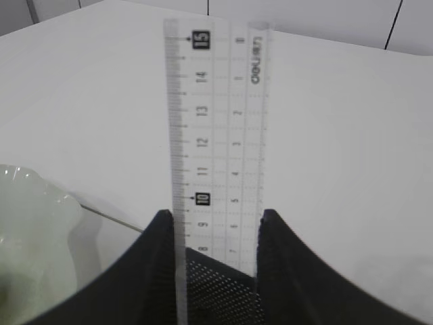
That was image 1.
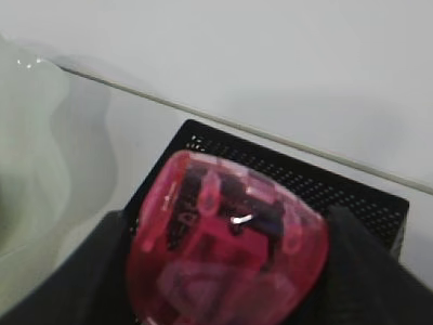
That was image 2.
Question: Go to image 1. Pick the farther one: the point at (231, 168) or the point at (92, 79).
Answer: point at (92, 79)

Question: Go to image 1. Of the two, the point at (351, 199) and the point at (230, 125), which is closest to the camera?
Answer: point at (230, 125)

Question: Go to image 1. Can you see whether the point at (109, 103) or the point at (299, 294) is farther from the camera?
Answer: point at (109, 103)

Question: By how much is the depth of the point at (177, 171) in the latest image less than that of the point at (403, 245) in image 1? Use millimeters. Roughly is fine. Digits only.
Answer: 188

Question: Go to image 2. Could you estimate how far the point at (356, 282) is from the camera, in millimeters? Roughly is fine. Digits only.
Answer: 88

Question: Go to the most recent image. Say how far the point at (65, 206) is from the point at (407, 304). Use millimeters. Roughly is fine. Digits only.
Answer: 188

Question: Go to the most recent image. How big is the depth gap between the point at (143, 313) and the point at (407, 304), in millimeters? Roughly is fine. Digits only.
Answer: 33

